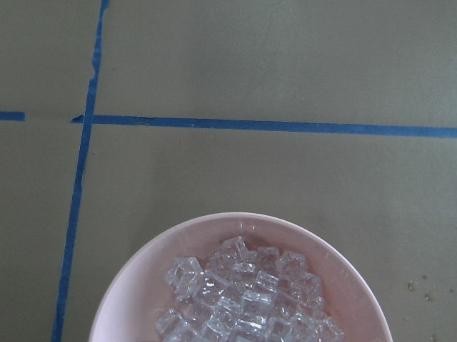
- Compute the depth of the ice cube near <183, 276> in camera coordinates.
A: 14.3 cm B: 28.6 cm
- B: 28.6 cm
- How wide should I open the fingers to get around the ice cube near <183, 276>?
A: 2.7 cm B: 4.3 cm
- A: 2.7 cm
